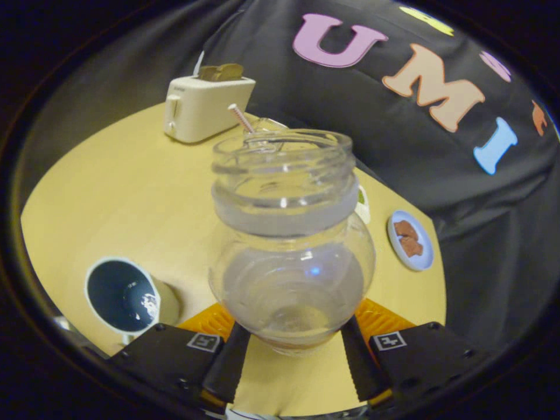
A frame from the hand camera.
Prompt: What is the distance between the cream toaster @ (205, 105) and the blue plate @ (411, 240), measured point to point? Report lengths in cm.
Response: Somewhere around 63.8cm.

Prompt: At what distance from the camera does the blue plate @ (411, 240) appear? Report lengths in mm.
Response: 428mm, roughly.

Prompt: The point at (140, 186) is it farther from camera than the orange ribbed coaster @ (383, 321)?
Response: yes

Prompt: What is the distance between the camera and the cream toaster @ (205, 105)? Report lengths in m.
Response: I'd estimate 0.330m.

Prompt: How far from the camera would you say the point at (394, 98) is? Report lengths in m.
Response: Around 0.456m.

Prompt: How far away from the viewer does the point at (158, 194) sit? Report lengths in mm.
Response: 299mm, roughly.

